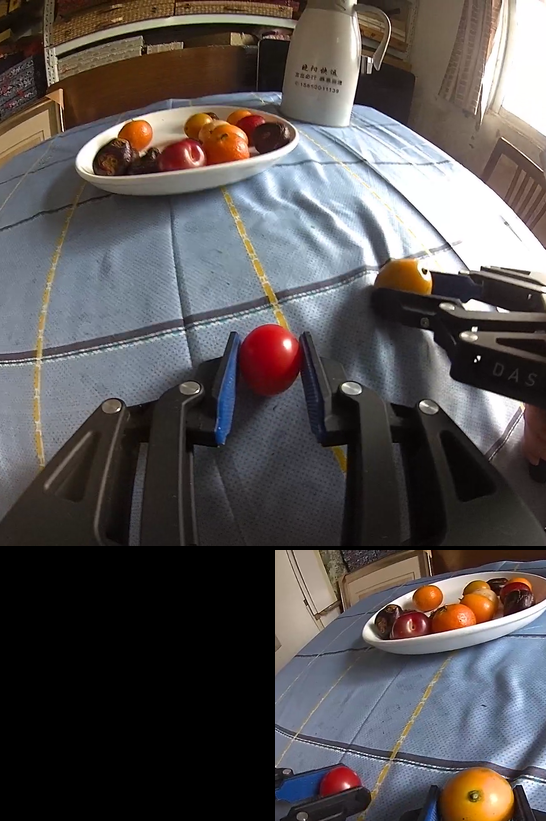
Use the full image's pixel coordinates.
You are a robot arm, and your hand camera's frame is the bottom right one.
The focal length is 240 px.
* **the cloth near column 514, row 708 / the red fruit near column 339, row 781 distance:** 131 millimetres
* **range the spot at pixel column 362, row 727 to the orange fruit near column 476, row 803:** 149 millimetres
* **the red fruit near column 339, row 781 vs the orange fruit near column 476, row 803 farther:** the red fruit
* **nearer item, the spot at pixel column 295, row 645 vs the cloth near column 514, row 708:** the cloth near column 514, row 708
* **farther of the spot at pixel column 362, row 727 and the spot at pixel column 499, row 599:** the spot at pixel column 499, row 599
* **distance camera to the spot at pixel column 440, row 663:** 243 millimetres
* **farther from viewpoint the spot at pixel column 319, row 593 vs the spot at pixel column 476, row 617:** the spot at pixel column 319, row 593
